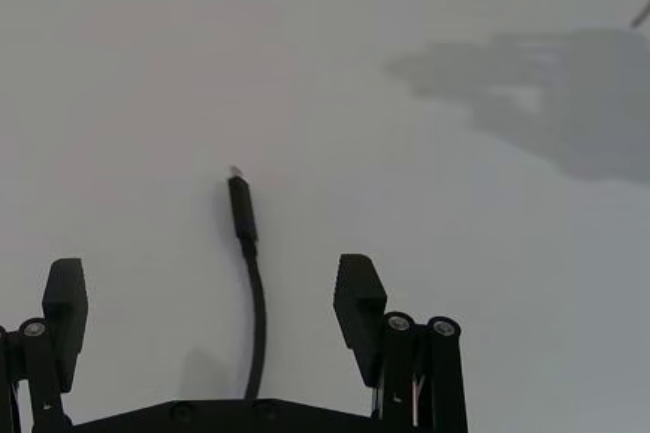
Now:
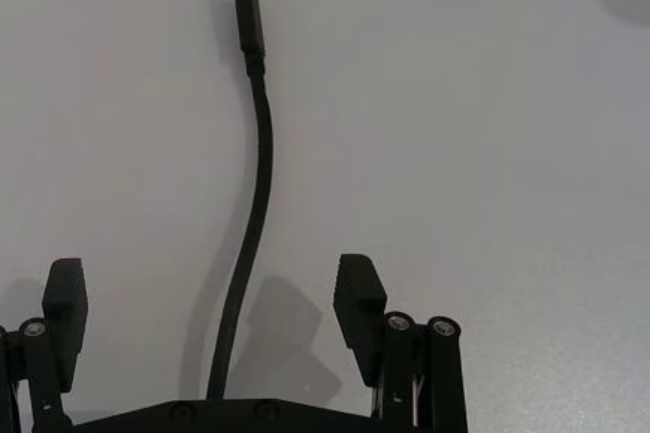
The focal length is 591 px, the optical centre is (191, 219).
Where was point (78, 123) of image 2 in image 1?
[103, 310]
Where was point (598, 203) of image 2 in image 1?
[576, 353]
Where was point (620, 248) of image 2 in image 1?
[604, 396]
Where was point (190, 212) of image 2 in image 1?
[197, 384]
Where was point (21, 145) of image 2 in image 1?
hidden
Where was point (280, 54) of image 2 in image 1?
[271, 237]
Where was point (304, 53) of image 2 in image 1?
[292, 234]
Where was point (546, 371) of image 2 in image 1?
out of view
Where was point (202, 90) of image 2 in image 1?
[206, 274]
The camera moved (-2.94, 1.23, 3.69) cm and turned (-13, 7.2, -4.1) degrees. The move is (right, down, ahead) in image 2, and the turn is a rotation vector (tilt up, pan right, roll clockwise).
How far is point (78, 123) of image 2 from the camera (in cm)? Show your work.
In image 1: (103, 310)
Lens distortion: small
Corrected for the turn = (103, 310) rotated by (13, -7.2, 4.1) degrees = (24, 166)
Parallax in x = 24 - 78 = -54 px
Pixels from centre = 24 - 191 = -167 px
Depth = (focal length * move right - pixels from centre * move ahead) / parallax = (591 * (-2.94) - (-167) * 3.69) / (-54) = (-1737.54 - (-616.23)) / (-54) = -1121.31 / (-54) = 20.8 cm
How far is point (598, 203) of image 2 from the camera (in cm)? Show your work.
In image 1: (576, 353)
Lens distortion: small
Corrected for the turn = (576, 353) rotated by (13, -7.2, 4.1) degrees = (464, 234)
Parallax in x = 464 - 598 = -134 px
Pixels from centre = 464 - 191 = 273 px
Depth = (focal length * move right - pixels from centre * move ahead) / parallax = (591 * (-2.94) - 273 * 3.69) / (-134) = (-1737.54 - 1007.37) / (-134) = -2744.91 / (-134) = 20.5 cm
